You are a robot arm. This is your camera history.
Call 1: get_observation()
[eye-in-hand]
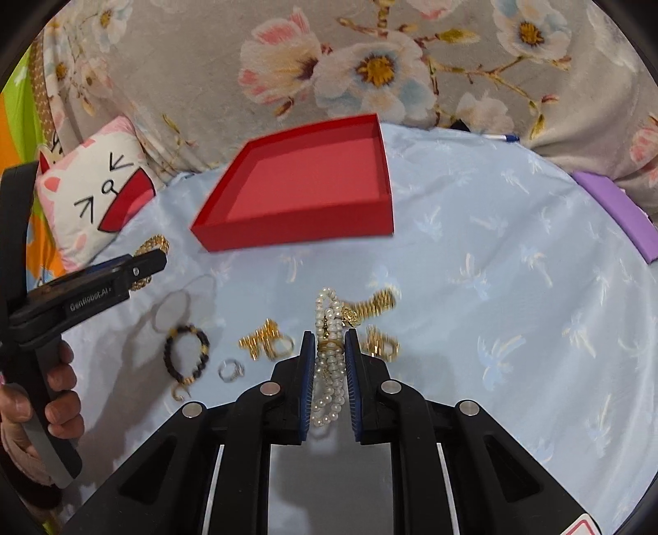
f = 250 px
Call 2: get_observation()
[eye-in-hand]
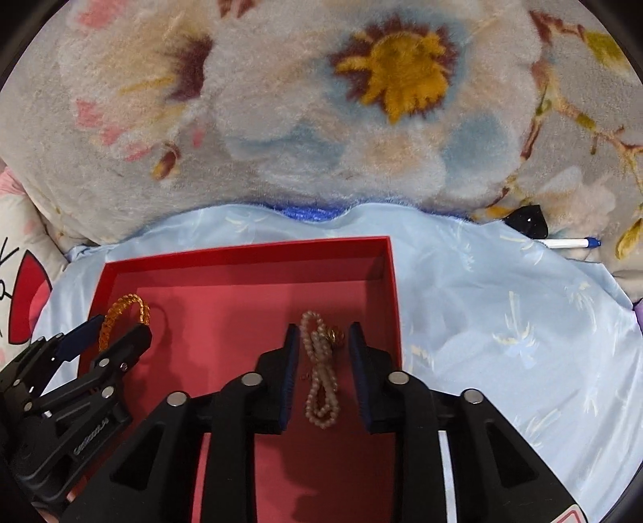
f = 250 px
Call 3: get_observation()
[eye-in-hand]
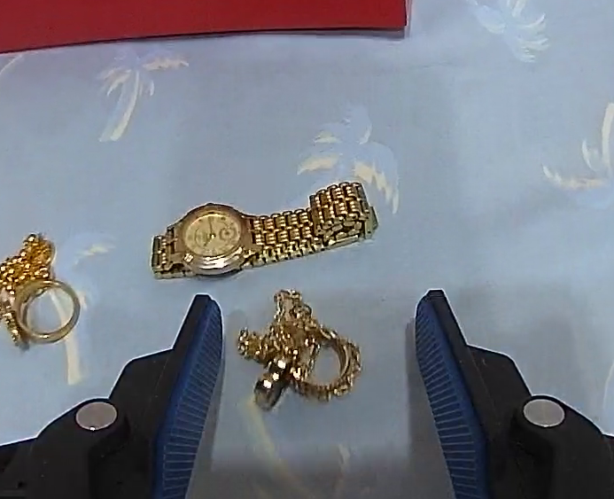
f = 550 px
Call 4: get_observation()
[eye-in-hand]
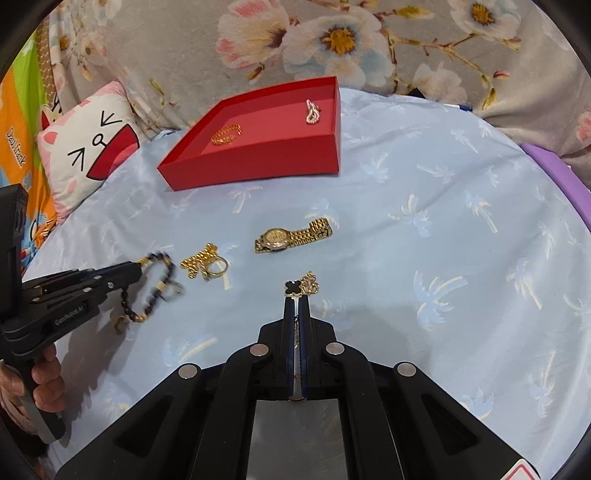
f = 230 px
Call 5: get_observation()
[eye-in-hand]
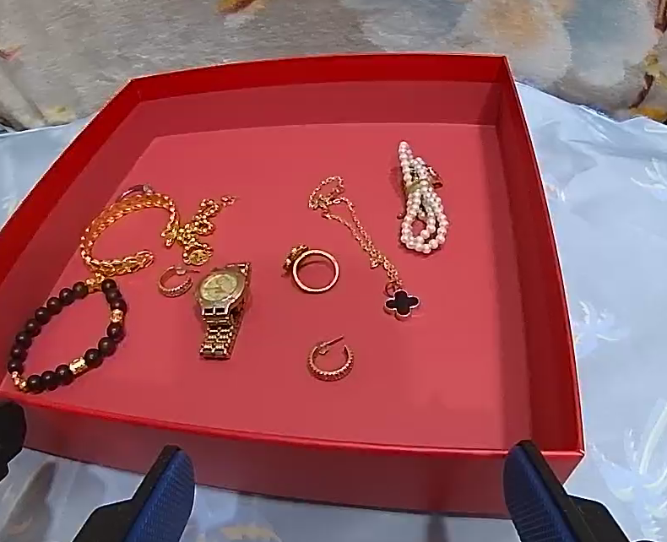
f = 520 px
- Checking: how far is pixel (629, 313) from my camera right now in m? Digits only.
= 0.213
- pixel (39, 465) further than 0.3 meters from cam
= no
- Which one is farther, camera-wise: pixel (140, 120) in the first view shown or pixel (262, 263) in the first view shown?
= pixel (140, 120) in the first view shown
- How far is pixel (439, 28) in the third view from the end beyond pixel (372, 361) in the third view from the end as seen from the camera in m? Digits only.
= 0.064
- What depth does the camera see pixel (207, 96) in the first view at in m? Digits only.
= 0.396
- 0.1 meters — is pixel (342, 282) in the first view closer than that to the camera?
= no
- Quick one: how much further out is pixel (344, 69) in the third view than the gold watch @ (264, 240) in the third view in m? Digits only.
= 0.038
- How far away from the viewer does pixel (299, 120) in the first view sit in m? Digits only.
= 0.455
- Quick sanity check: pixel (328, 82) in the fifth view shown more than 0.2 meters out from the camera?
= yes
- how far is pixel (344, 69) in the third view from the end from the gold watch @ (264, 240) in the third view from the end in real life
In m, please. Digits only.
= 0.078
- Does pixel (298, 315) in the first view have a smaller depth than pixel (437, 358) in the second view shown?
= no
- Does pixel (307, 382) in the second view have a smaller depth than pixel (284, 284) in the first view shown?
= yes
